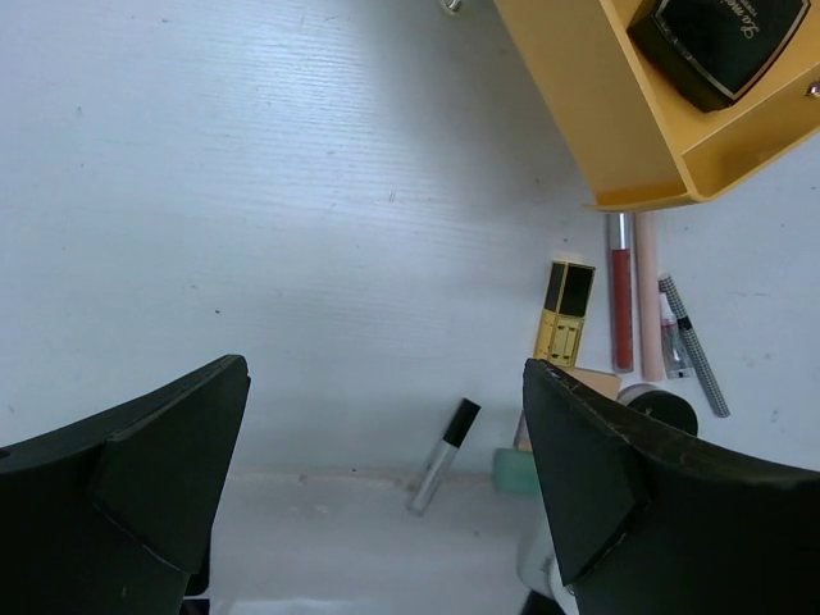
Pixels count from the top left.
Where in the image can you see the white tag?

white tag not visible

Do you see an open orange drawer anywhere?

yes

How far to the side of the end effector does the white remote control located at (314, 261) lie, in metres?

not in frame

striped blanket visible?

no

